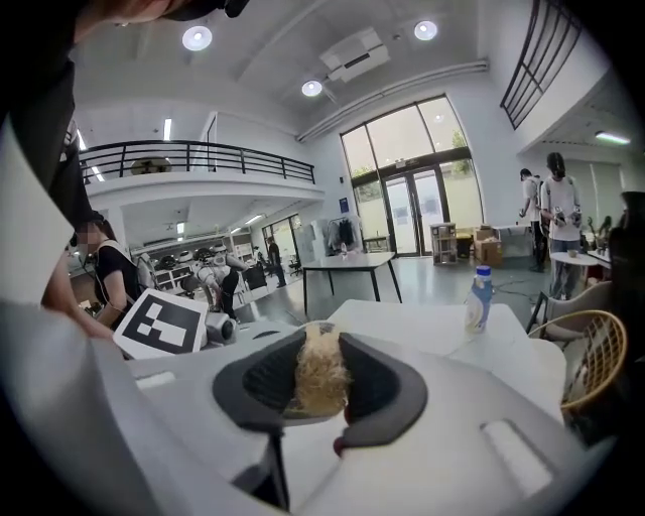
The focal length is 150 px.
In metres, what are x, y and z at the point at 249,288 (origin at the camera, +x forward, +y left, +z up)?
(3.389, 1.780, -0.729)

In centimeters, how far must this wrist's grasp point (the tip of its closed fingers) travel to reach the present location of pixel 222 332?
8.8

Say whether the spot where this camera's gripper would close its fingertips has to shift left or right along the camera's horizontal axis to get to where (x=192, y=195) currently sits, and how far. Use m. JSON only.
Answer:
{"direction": "left", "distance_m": 2.385}

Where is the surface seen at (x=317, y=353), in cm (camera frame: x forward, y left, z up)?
(8.9, 0.4, -6.1)

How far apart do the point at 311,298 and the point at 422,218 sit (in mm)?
3462

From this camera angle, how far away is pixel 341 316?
609 mm

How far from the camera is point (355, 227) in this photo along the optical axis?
4.232m

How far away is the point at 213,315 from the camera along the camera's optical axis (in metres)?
0.124

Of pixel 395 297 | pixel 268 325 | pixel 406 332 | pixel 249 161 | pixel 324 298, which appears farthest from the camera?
pixel 249 161

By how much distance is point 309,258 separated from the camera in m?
5.027

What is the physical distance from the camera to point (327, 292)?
2907 millimetres

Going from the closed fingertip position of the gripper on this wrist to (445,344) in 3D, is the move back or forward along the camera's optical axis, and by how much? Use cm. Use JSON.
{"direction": "forward", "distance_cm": 21.5}

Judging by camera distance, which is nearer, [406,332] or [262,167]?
[406,332]

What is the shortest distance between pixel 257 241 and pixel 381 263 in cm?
523.5

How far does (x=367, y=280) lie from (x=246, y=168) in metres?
3.763

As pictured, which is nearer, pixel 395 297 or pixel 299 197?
pixel 395 297

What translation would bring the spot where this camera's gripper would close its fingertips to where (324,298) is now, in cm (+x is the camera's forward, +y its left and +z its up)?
(254.7, -1.0, -67.0)

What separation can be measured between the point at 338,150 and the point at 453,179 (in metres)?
3.315

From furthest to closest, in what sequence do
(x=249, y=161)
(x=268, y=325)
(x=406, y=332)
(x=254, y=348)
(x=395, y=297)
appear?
(x=249, y=161)
(x=395, y=297)
(x=406, y=332)
(x=268, y=325)
(x=254, y=348)

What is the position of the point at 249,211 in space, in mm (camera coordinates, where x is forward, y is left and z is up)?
(4223, 2250, 1428)

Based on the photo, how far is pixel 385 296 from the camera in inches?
86.71

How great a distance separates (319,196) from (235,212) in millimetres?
2645

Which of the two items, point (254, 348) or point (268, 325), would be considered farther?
point (268, 325)

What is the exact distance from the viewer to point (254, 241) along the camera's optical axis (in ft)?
18.273

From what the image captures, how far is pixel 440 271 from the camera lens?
101.40 inches

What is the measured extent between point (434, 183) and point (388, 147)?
1603 millimetres

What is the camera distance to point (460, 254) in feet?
9.623
